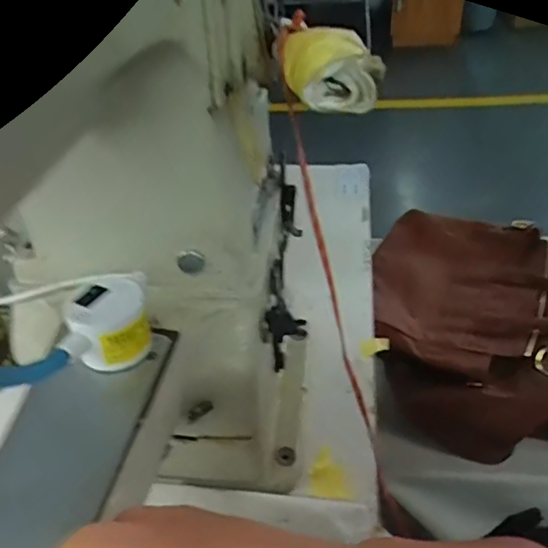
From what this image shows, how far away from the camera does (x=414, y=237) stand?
775 mm

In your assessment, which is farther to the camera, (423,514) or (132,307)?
(423,514)

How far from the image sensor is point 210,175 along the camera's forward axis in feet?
0.89

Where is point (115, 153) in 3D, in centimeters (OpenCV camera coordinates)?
(-7.6, -5.8, 26.9)

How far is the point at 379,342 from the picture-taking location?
492 millimetres

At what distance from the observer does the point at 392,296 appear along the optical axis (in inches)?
27.79

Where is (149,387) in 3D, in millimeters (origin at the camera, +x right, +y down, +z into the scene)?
(-58, 53, 262)

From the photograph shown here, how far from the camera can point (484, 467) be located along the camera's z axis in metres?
0.61

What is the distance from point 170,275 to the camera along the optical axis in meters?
0.30

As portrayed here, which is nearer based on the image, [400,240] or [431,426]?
[431,426]

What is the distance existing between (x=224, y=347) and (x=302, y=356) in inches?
6.65

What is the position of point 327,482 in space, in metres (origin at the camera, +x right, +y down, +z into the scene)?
(0.037, 0.146, 0.395)

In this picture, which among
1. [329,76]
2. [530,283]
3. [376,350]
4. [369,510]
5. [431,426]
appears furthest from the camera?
[530,283]

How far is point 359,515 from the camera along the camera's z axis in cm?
35.5

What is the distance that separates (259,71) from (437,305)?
0.52 m

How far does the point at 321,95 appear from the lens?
242 millimetres

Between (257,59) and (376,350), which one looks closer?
(257,59)

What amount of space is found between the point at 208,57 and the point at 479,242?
623mm

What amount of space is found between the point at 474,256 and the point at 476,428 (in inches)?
10.68

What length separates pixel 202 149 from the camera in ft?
0.86

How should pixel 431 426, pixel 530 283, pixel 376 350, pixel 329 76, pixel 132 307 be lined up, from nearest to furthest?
pixel 329 76
pixel 132 307
pixel 376 350
pixel 431 426
pixel 530 283

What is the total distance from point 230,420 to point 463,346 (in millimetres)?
374

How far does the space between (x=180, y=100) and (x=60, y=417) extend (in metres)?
0.15
